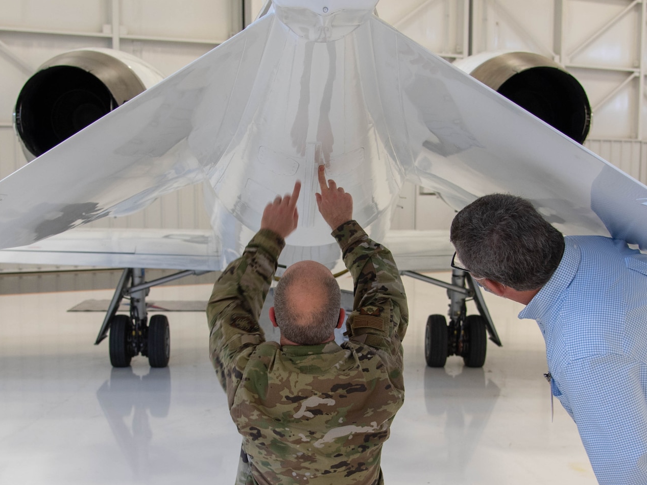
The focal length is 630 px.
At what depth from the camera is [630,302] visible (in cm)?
152

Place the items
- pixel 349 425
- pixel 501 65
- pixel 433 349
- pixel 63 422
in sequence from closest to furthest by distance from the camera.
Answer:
pixel 349 425 → pixel 501 65 → pixel 63 422 → pixel 433 349

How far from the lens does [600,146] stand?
15.8m

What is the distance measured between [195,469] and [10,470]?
1.12 metres

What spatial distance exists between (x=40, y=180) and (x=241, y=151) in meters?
0.88

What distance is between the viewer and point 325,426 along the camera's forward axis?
1.85m

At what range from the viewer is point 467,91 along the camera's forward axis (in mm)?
2089

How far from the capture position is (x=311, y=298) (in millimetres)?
1856

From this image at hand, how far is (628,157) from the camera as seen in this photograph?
627 inches

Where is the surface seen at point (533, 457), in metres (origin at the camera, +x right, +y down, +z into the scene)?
(1.34, 1.38, 4.12)

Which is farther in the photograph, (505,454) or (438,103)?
(505,454)

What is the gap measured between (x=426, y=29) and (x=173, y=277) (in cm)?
1076

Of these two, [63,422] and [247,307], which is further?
[63,422]

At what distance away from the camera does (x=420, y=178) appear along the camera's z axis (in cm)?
332

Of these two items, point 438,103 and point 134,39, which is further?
point 134,39

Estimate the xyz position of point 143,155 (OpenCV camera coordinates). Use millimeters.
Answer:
(-736, -355, 2535)

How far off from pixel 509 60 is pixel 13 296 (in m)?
9.42

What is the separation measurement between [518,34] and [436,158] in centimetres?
1376

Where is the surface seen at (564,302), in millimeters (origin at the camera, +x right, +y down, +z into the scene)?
(576, 145, 1541)

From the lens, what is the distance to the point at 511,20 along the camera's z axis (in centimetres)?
1506

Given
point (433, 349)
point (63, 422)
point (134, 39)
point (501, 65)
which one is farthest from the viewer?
point (134, 39)

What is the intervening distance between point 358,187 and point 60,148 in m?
1.44

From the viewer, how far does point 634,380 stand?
143 cm
